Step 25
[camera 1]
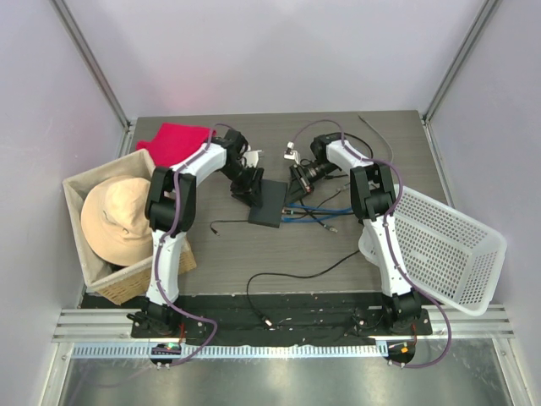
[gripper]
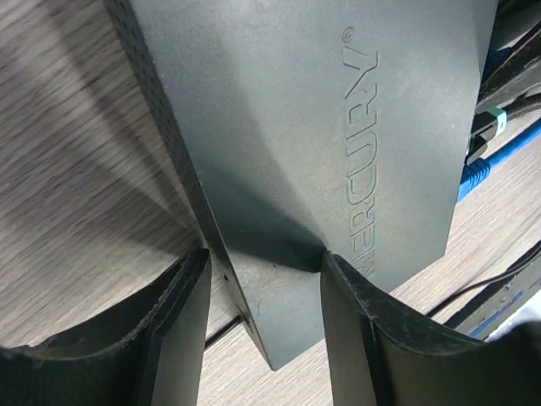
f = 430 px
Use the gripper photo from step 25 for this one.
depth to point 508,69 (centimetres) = 13.4
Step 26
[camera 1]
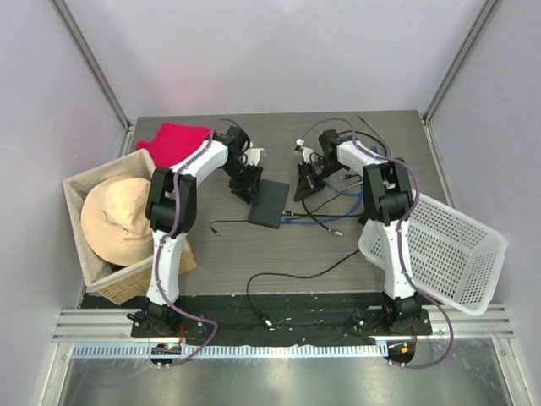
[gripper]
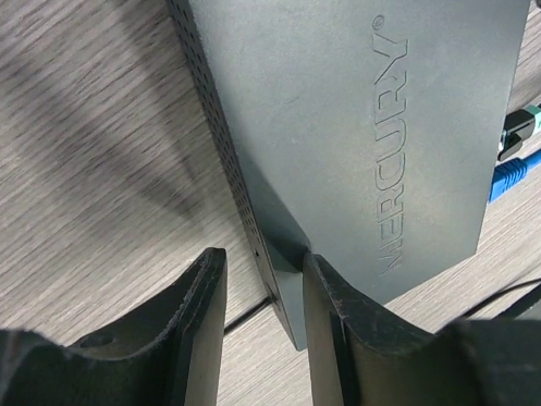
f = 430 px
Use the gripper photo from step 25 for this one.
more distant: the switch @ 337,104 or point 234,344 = point 234,344
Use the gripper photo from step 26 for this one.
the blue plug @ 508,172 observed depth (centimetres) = 19.6
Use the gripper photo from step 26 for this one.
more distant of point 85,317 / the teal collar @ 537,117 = teal collar @ 537,117
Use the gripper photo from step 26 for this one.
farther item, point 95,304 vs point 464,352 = point 95,304
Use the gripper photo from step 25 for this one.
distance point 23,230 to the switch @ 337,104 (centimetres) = 8.8
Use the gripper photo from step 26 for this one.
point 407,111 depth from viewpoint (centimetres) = 12.7
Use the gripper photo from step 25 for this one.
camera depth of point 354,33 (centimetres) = 9.9
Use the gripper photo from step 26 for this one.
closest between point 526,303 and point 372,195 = point 372,195
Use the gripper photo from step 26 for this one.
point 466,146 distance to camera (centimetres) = 15.0
